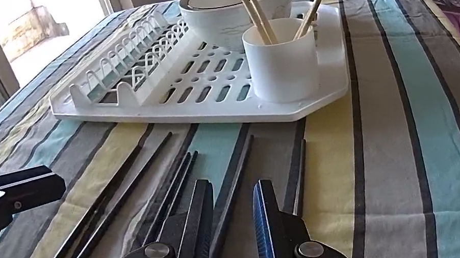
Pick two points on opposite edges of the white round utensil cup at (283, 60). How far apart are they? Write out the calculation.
True span ≈ 6.3 cm
Edges: (249, 67), (316, 54)
Span in pixels = √((316 - 249)² + (67 - 54)²) = 68 px
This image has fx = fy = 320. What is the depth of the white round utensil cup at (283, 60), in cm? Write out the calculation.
Depth = focal length · true span / span in pixels = 320 · 6.3 / 68 = 29.6 cm
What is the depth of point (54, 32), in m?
3.258
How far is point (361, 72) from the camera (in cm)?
32.7
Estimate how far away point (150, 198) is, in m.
0.247
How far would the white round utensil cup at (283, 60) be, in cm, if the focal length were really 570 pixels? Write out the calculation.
Depth = focal length · true span / span in pixels = 570 · 6.3 / 68 = 52.8 cm
